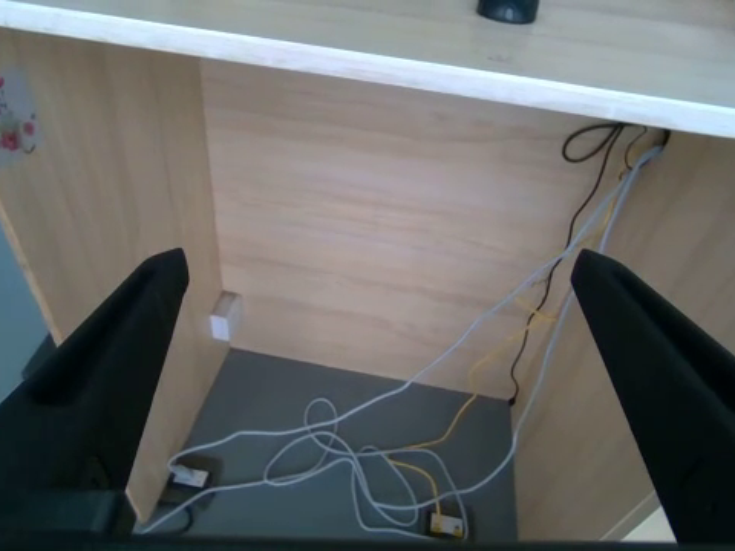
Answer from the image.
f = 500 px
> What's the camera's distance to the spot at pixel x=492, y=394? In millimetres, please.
1298 mm
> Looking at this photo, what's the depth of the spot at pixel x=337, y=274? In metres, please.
1.110 m
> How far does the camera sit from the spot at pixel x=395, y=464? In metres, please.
1.157 m
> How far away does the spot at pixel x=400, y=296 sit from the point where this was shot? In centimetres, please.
113.0 cm
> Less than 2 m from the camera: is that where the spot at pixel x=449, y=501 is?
Yes
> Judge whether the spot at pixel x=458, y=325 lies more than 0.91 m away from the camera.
Yes
